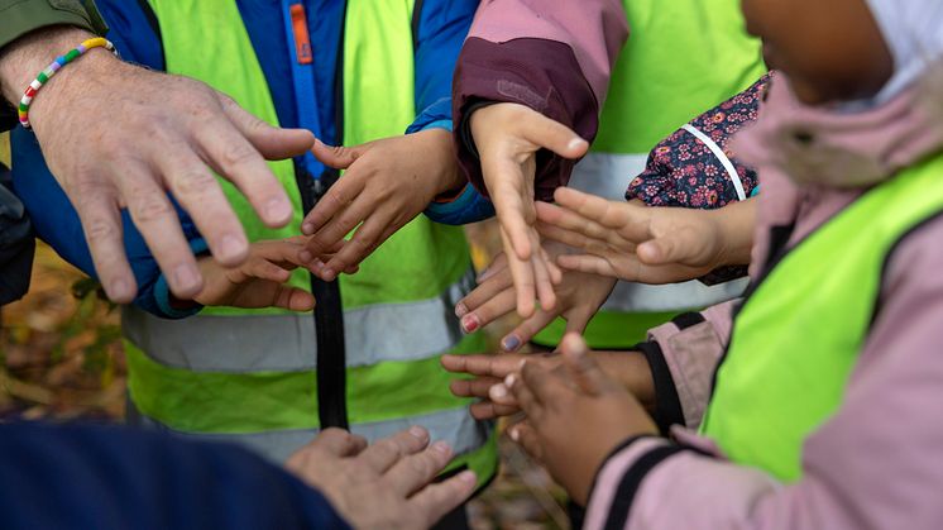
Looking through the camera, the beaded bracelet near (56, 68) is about 78.4 cm away.
